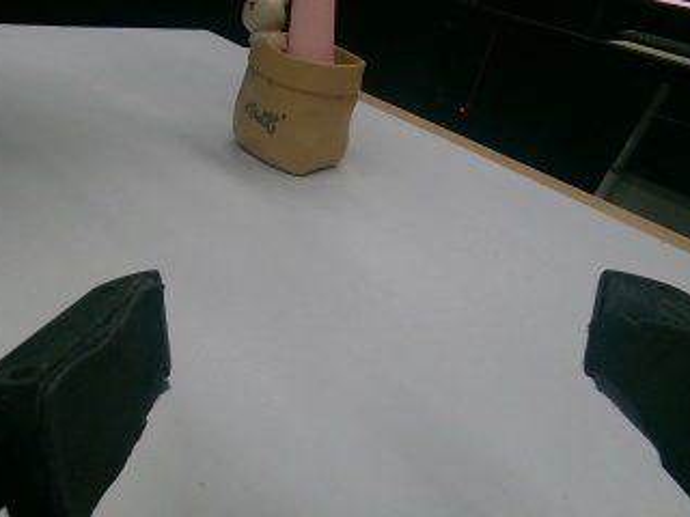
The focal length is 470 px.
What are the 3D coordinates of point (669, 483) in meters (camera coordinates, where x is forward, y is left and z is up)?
(0.176, -0.121, -0.084)

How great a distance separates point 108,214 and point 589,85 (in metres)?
1.67

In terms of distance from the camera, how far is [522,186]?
0.41 m

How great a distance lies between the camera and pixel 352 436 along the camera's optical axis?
16.4cm

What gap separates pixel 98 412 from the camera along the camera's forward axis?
0.215ft

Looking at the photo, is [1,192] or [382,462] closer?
[382,462]

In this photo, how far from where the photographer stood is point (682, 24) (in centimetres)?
128.1

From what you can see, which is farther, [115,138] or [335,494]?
[115,138]

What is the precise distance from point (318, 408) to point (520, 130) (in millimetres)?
1808

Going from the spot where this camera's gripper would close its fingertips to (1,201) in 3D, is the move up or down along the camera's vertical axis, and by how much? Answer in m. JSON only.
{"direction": "up", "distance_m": 0.035}

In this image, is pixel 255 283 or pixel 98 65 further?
pixel 98 65

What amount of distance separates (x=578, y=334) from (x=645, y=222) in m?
0.28

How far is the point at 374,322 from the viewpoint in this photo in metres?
0.22

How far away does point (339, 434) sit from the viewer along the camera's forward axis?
163 millimetres

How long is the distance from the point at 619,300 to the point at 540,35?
112.8cm

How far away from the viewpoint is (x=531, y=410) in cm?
19.2

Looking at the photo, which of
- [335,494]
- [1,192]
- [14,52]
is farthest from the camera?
[14,52]

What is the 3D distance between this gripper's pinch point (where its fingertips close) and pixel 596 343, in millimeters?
48

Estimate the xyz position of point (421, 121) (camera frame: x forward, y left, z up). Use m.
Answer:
(0.568, -0.092, 0.165)

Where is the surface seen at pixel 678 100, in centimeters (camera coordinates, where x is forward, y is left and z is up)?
(137.9, -97.6, 46.5)

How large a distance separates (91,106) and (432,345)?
312 mm

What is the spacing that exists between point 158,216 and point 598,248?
0.961 feet

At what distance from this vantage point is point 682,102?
4.518 feet

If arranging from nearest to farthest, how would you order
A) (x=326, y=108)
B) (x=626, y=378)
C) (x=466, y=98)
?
(x=626, y=378) → (x=326, y=108) → (x=466, y=98)

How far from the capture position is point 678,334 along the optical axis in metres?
0.07

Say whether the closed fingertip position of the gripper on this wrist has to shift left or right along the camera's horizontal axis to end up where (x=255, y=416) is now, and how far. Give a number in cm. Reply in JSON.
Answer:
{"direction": "left", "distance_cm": 3.8}

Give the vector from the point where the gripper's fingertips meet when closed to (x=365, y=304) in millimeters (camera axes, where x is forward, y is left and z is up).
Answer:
(113, -3, -16)
